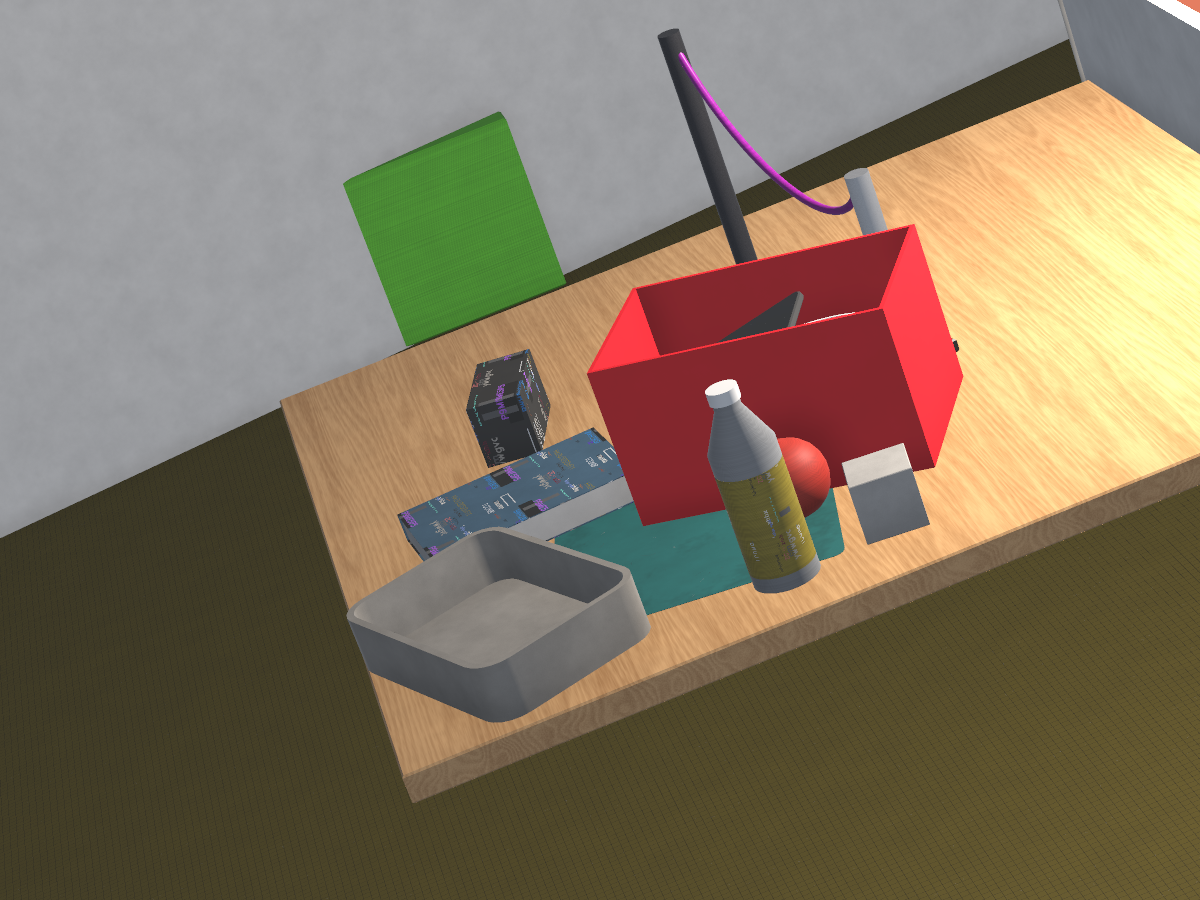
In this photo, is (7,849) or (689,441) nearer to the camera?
(689,441)

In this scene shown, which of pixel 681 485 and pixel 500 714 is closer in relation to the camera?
pixel 500 714

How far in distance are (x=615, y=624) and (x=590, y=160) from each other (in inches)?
143.90

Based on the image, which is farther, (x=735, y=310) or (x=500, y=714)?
(x=735, y=310)

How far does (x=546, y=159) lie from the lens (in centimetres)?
653.4

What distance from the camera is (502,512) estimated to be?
330.0 cm

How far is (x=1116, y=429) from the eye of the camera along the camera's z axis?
3.073 m

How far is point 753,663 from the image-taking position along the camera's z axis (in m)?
2.951

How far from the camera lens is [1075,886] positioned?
3.985 m

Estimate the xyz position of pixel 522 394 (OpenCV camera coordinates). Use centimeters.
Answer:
(-8.2, -5.8, 347.8)

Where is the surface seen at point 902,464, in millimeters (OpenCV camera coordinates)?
(276, 13, 3012)

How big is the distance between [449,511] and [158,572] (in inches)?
103.58

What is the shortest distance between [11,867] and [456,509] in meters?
1.914

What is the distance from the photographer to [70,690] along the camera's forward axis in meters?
5.550

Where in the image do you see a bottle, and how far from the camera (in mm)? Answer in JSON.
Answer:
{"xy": [758, 495], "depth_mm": 2960}

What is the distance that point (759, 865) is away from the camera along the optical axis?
427.8 cm

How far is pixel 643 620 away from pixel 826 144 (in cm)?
383.9

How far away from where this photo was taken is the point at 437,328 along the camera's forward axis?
21.414 ft

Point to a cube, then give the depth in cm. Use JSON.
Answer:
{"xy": [885, 493], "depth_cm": 300.9}
